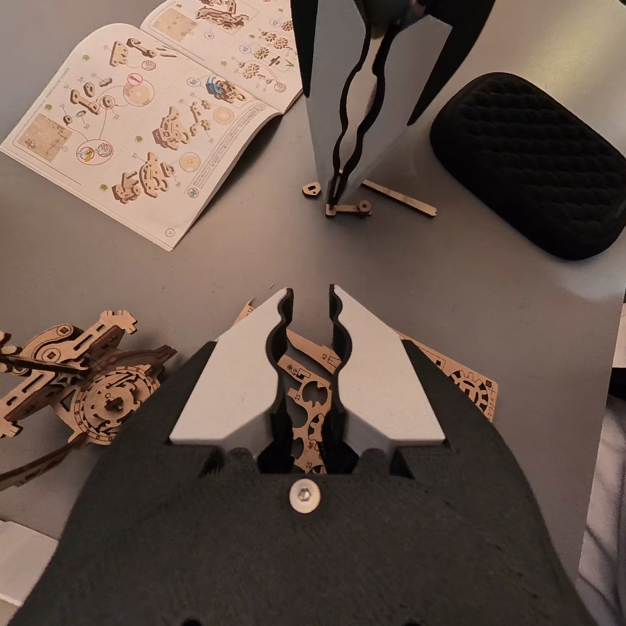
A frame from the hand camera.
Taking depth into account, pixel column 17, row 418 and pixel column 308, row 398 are 146 mm apart.
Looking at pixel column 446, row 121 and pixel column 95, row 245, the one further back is pixel column 446, row 121.
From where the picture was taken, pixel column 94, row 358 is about 146 mm away.
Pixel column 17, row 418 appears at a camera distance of 125 mm.
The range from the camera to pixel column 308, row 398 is 173 mm.
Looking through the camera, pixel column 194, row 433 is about 65 mm away.
